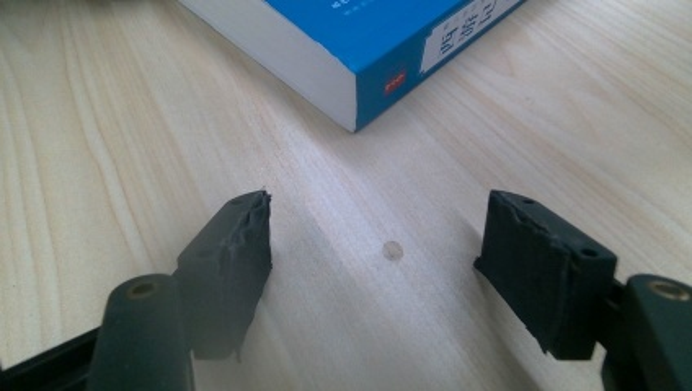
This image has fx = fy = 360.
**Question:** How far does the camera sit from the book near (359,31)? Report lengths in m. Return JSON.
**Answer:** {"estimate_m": 0.115}

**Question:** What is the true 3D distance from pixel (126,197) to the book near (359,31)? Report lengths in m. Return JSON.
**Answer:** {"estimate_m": 0.097}

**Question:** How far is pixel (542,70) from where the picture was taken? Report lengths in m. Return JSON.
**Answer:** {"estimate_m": 0.149}

